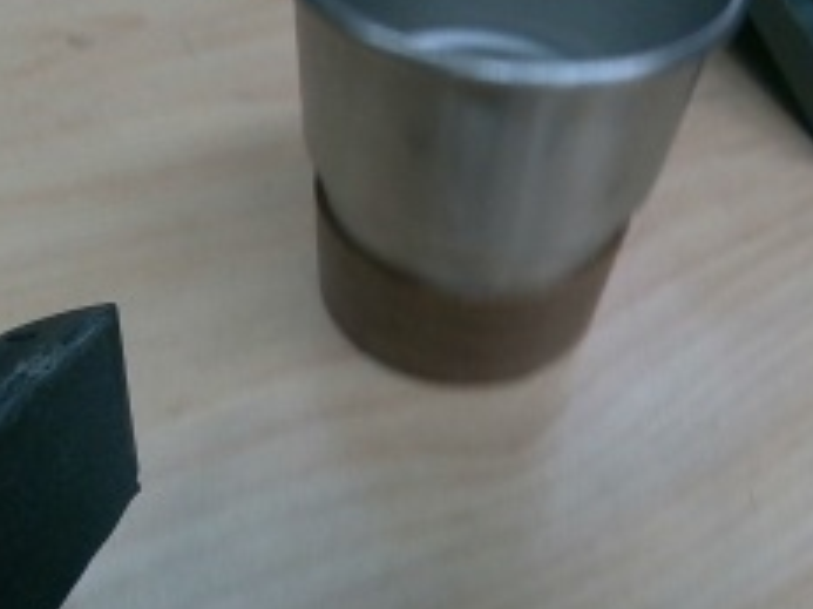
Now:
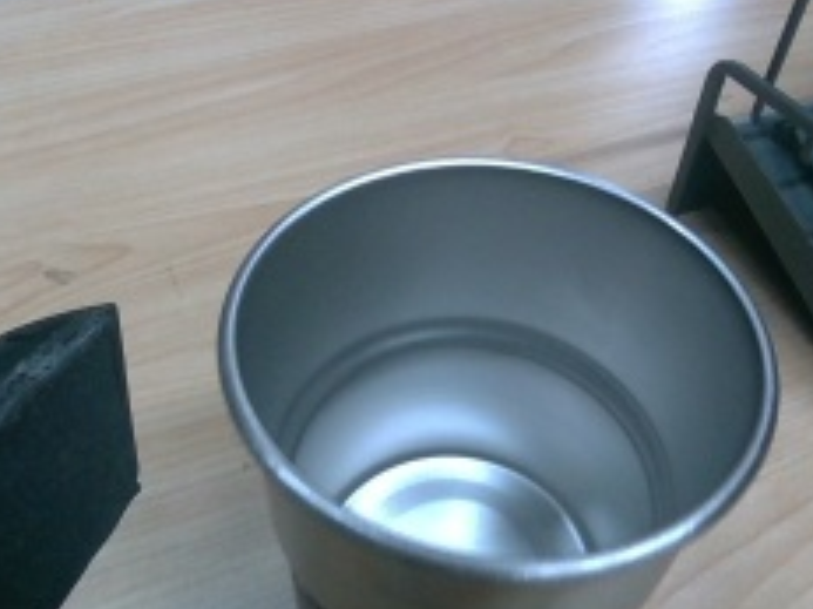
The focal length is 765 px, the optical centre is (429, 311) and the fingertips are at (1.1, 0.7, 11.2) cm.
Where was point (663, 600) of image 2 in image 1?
[646, 290]
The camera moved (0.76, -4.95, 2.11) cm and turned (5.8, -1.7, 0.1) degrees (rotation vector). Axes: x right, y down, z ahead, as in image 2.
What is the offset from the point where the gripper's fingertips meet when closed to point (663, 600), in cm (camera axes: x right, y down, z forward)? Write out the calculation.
Match in image 1: (646, 290)
Lens distortion: small
Without the rotation = (646, 290) rotated by (-5.8, 1.7, -0.1) degrees = (671, 367)
Shift in y = 367 - 600 = -233 px
Pixels from centre = 367 - 311 = 56 px
Depth = (focal length * move down - pixels from centre * move ahead) / shift = (765 * (-4.95) - 56 * 2.11) / (-233) = (-3786.75 - 118.16) / (-233) = -3904.91 / (-233) = 16.8 cm
Right of the camera = (x - centre x) * depth / focal length = (663 - 429) * 16.8 / 765 = 5.1 cm
Down from the camera = (y - centre y) * depth / focal length = (600 - 311) * 16.8 / 765 = 6.3 cm
Offset = (right, down, depth) - fingertips = (5.1, 6.3, 16.8) - (1.1, 0.7, 11.2) = (4.0, 5.6, 5.6) cm
Would closing now pinch that exact spot? no
